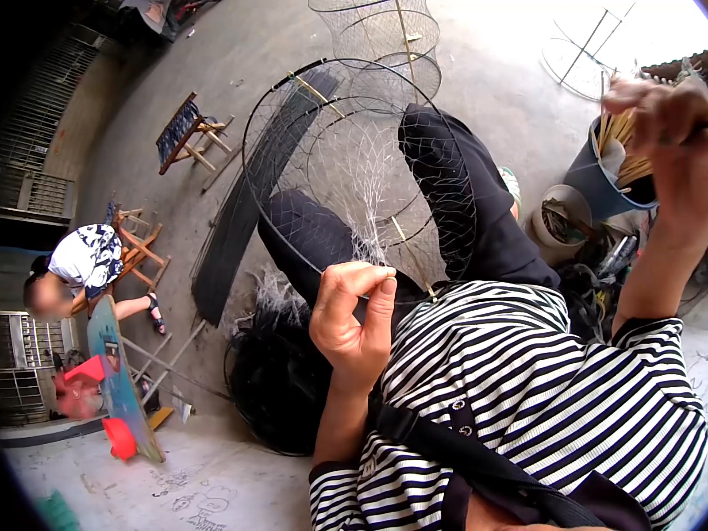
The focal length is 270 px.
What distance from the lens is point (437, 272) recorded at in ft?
1.707

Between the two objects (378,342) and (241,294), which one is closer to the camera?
(378,342)

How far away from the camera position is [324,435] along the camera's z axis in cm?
29.9

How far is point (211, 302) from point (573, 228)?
1.325m

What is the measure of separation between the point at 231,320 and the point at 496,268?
954 millimetres

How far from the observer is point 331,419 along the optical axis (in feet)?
0.918

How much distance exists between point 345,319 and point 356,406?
12.3cm

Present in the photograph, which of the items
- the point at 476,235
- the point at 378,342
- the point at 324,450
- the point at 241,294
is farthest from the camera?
the point at 241,294

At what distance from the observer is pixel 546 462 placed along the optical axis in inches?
4.56

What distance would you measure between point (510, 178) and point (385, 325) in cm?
68.1

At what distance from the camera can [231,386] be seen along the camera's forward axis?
76.8 centimetres

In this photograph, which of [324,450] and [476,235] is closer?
[324,450]

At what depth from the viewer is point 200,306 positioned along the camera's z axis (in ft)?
3.492

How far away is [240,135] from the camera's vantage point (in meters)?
1.058

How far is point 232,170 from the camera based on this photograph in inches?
41.64

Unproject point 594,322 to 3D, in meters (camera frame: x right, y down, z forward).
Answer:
(0.641, 0.156, 0.509)

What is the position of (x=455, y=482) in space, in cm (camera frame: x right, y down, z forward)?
(6.9, 15.7, 13.9)

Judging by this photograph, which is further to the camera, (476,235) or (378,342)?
(476,235)

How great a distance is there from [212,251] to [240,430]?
0.755 m

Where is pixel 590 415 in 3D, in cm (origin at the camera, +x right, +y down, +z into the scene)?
(17.8, 11.7, 12.3)

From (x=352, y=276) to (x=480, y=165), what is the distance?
12.04 inches

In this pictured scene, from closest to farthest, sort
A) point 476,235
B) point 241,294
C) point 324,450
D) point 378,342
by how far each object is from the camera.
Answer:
point 378,342
point 324,450
point 476,235
point 241,294

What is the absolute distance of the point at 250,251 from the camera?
992 millimetres
